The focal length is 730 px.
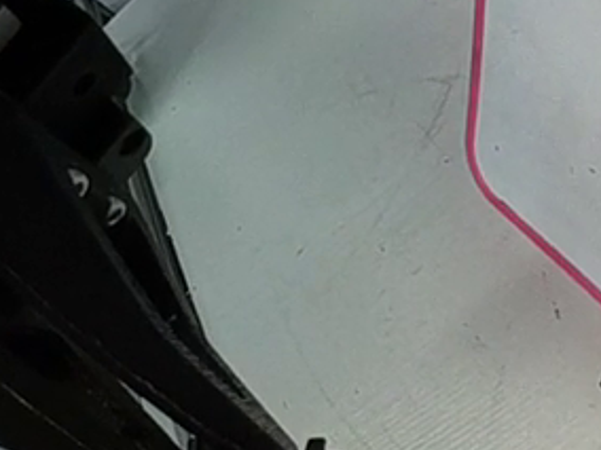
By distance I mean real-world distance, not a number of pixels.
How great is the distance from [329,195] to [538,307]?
15.6 cm

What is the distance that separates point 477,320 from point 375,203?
0.329 feet

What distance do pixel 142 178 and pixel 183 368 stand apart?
18.14 inches

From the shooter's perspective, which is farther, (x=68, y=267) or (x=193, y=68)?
(x=193, y=68)

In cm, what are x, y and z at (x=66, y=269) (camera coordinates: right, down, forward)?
(-3.8, 0.8, 11.4)

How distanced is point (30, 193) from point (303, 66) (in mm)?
410

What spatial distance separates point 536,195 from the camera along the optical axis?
31.5 cm

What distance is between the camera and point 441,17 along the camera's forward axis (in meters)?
0.45

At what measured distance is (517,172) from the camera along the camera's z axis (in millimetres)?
322

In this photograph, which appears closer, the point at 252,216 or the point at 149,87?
the point at 252,216

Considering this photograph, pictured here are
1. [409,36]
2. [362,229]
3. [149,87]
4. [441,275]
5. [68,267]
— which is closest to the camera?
[68,267]

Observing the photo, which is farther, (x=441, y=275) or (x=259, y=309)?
(x=259, y=309)

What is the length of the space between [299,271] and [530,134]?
7.19 inches

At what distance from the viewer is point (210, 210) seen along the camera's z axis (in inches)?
19.95

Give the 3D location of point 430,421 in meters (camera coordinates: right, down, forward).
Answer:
(0.065, 0.098, 0.353)

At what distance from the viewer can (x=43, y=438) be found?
118 millimetres

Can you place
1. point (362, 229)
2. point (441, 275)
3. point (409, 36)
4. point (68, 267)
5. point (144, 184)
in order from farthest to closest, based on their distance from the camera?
1. point (144, 184)
2. point (409, 36)
3. point (362, 229)
4. point (441, 275)
5. point (68, 267)

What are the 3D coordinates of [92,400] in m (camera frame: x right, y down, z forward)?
(-0.035, 0.031, 0.119)

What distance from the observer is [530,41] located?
0.887ft

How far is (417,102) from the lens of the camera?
0.43 m

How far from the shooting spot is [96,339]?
0.374 feet

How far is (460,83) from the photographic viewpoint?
42.0 cm

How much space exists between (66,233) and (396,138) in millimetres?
337
